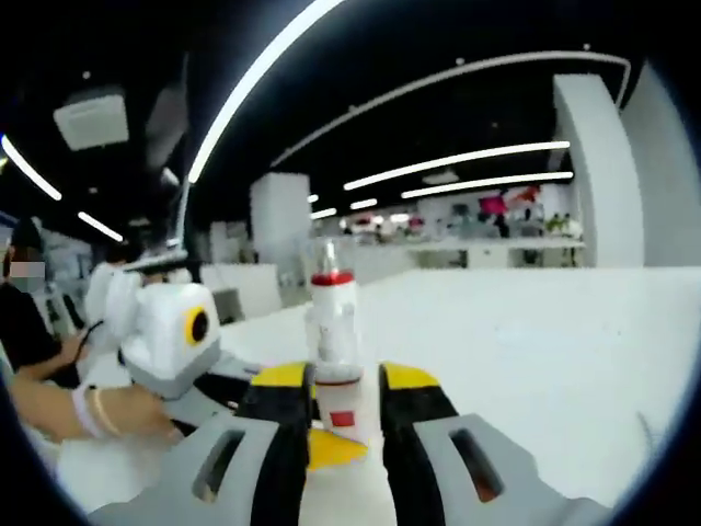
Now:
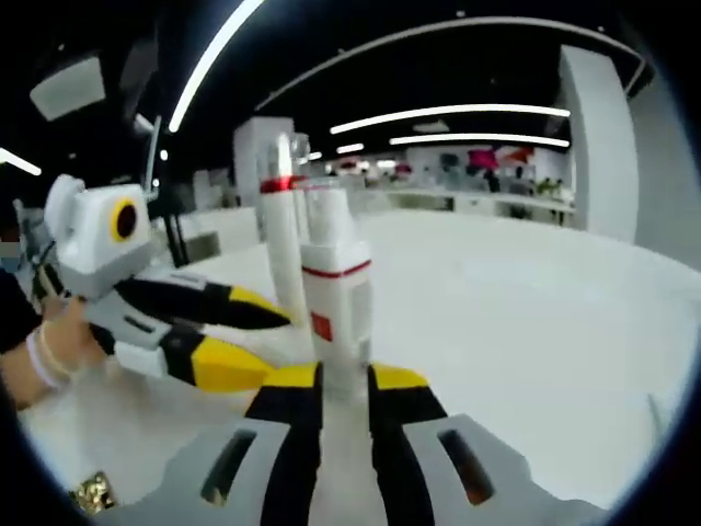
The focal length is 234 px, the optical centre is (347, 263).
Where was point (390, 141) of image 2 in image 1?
[402, 195]
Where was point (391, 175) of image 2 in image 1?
[405, 230]
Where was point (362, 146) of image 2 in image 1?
[375, 201]
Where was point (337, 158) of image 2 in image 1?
[352, 214]
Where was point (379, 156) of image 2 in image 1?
[392, 209]
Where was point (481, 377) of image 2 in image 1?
[488, 414]
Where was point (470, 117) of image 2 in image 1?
[476, 164]
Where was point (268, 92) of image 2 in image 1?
[284, 149]
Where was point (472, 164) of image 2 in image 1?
[483, 211]
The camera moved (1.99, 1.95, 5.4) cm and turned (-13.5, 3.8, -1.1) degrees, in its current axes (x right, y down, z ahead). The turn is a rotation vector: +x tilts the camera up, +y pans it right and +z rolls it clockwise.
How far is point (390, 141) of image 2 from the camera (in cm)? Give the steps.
Same point in image 1: (402, 195)
Lens distortion: too large to triangulate
Depth by eye ≈ 450.5 cm
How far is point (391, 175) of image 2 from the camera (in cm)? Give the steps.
Same point in image 1: (405, 230)
Lens distortion: small
Without the rotation = (405, 230) rotated by (13.5, -3.8, 1.1) degrees = (393, 173)
Disparity in x = 393 - 391 = 2 px, too small to triangulate
Depth by eye ≈ 473.7 cm
